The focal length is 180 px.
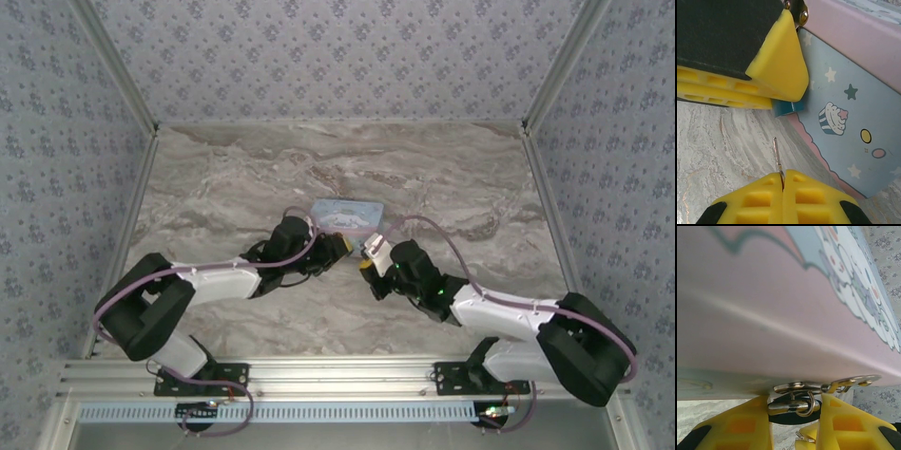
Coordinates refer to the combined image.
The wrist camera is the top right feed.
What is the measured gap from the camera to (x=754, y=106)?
0.371ft

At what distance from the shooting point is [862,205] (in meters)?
0.16

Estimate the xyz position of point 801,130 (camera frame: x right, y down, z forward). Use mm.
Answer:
(8, 11, 113)

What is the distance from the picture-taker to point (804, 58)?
97 millimetres

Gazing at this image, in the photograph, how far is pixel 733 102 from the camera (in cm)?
11.5

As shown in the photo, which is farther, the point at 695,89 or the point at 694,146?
the point at 694,146

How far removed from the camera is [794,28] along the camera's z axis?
7.8 cm

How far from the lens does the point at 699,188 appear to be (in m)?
0.16

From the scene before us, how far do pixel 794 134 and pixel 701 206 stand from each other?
10.7 centimetres

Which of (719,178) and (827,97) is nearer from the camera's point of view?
(827,97)

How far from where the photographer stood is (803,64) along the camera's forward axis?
0.09m

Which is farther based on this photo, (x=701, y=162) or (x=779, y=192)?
(x=701, y=162)

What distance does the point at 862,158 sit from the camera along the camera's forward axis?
8.6 cm

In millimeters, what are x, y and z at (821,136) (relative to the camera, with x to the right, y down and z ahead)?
(18, 13, 101)

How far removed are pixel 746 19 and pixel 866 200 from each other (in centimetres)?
16.7

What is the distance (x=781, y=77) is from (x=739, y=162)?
12.4 centimetres

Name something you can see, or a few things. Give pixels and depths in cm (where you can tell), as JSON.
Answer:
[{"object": "tin", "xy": [863, 117], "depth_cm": 8.1}, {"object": "padlock", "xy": [789, 107], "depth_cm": 9.8}, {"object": "key", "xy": [777, 154]}]
